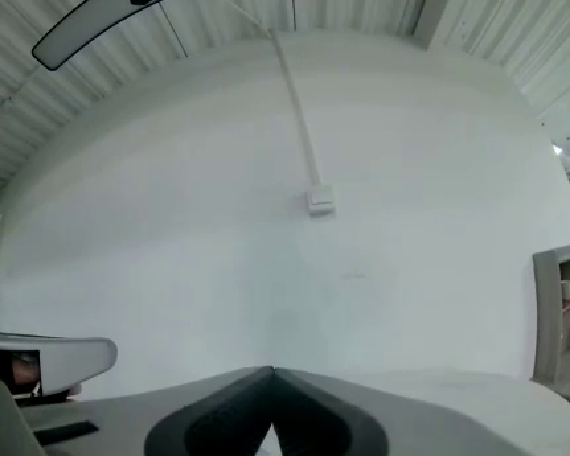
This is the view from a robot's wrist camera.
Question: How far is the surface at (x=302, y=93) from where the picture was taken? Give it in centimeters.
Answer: 75.5 cm

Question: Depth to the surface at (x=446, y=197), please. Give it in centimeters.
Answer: 61.0 cm

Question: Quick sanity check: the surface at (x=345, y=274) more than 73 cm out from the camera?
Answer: no

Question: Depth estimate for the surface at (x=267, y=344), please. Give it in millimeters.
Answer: 556 mm

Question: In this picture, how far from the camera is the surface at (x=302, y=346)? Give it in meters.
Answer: 0.546 m

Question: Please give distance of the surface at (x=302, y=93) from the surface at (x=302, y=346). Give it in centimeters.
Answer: 93.7 cm

